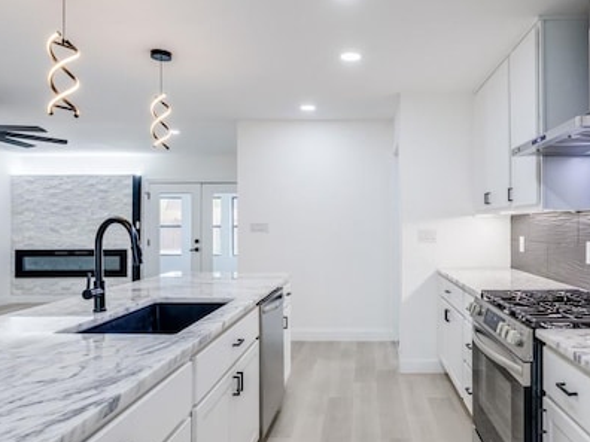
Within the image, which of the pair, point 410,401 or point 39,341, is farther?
point 410,401

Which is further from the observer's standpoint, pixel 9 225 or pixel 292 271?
pixel 9 225

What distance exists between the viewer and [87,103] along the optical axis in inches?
204

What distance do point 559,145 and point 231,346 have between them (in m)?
1.85

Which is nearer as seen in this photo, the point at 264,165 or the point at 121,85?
the point at 121,85

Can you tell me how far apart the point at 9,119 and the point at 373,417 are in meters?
5.41

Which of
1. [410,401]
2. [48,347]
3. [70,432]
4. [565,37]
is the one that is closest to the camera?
[70,432]

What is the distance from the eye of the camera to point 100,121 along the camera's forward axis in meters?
6.05

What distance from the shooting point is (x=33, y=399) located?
119 cm

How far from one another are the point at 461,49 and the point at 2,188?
818 cm

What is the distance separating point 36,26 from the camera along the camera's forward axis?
3185 mm

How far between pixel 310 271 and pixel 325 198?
2.85ft

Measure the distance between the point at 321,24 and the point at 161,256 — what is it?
670 centimetres

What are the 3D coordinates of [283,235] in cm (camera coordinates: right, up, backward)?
(-10, -17, -563)

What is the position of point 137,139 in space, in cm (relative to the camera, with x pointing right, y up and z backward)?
(-221, 118, -728)

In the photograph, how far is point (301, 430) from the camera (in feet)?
10.3

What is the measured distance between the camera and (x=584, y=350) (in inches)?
53.2

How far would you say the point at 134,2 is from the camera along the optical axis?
275 centimetres

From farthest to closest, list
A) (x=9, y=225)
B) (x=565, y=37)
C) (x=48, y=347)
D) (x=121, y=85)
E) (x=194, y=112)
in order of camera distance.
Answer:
(x=9, y=225) > (x=194, y=112) > (x=121, y=85) > (x=565, y=37) > (x=48, y=347)

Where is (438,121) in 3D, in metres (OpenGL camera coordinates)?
(1.34, 0.93, -4.28)

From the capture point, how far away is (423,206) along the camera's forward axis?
4290 mm

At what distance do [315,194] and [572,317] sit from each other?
3990 millimetres

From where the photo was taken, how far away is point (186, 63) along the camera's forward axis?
3.75 m
